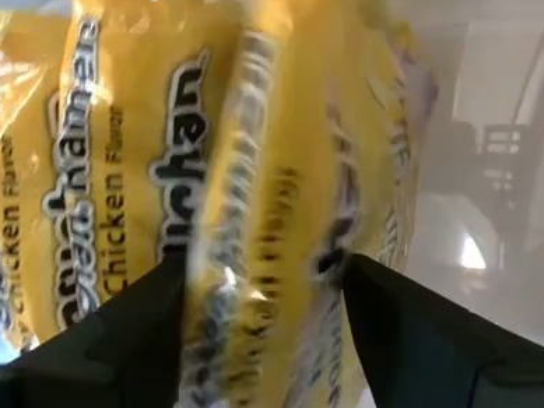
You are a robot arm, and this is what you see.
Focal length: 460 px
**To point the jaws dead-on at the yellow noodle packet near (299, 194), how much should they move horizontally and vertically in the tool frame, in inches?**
Move the gripper 0.1 inches to the right and 1.1 inches up.

